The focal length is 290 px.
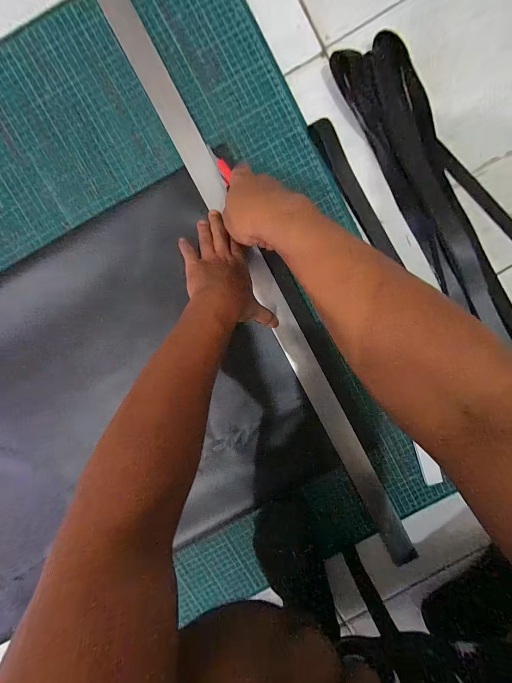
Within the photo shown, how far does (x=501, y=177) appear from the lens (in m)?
0.421

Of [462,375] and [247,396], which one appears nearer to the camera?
[462,375]

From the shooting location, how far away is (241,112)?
16.25 inches

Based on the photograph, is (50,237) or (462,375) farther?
(50,237)

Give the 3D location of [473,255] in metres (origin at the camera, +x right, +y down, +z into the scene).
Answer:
(0.303, -0.116, 0.398)

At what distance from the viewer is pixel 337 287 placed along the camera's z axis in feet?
0.717

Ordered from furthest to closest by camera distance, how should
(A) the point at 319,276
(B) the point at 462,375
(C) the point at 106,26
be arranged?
1. (C) the point at 106,26
2. (A) the point at 319,276
3. (B) the point at 462,375

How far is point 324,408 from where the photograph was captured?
440mm

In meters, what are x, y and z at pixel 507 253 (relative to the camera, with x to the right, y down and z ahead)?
(0.380, -0.129, 0.433)

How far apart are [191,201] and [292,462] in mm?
422

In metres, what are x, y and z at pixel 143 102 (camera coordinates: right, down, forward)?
(-0.155, -0.328, 0.408)

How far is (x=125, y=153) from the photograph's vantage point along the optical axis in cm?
41.6

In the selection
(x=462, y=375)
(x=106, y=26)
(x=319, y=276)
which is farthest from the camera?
(x=106, y=26)

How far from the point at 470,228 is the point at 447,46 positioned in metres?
0.261

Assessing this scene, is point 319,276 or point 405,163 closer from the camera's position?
point 319,276

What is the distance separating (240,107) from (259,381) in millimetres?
395

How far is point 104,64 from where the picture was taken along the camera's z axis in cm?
40.6

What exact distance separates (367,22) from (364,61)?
0.059 meters

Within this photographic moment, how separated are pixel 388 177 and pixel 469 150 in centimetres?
13.2

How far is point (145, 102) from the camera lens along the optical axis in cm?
40.8

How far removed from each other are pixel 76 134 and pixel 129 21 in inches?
6.42

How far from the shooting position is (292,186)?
0.419m

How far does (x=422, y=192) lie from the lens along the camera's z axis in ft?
1.342
